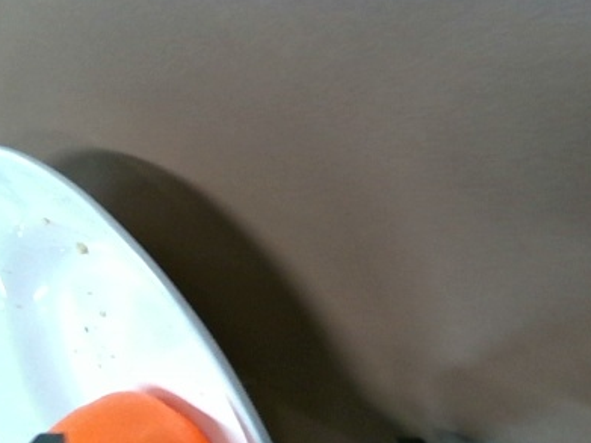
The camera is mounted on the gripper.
[request] Pick the farther one: the point at [71, 64] or the point at [520, 120].
(A) the point at [520, 120] (B) the point at [71, 64]
[reply] (B) the point at [71, 64]
[request] The point at [386, 245] or the point at [92, 439]: which one is nearer the camera?
(A) the point at [386, 245] (B) the point at [92, 439]
[reply] (A) the point at [386, 245]
[request] camera to the point at [519, 268] distance pls
(A) 75 millimeters (B) 291 millimeters (C) 185 millimeters (D) 117 millimeters
[reply] (D) 117 millimeters
[request] Give me the range from the camera to the point at [85, 251].
(A) 904 millimeters (B) 205 millimeters (C) 431 millimeters
[reply] (B) 205 millimeters
[request] The point at [570, 129] is how far from the camera?
(A) 103 millimeters (B) 29 millimeters (C) 55 millimeters
[reply] (A) 103 millimeters
[request] From the point at [71, 64], how far is the point at [519, 268]?
(A) 152 millimeters (B) 252 millimeters (C) 418 millimeters (D) 695 millimeters
[reply] (A) 152 millimeters
[request] Distance of the point at [92, 439] relative to the point at [570, 129]?
(A) 116 millimeters (B) 164 millimeters
[reply] (B) 164 millimeters
